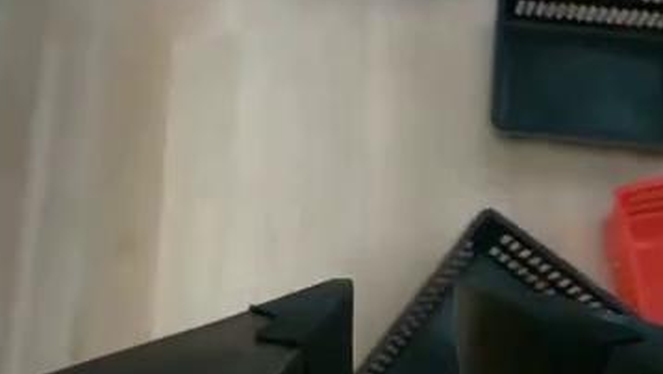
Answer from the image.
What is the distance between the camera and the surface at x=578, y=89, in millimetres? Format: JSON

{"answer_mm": 423}

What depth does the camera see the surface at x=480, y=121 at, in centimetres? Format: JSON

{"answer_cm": 41.7}

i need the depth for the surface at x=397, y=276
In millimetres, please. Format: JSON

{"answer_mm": 387}

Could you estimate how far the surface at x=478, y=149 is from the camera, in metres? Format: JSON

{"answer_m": 0.411}

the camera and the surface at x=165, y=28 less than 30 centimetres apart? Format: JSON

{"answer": false}

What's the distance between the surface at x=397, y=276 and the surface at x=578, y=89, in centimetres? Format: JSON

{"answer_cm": 18.7}

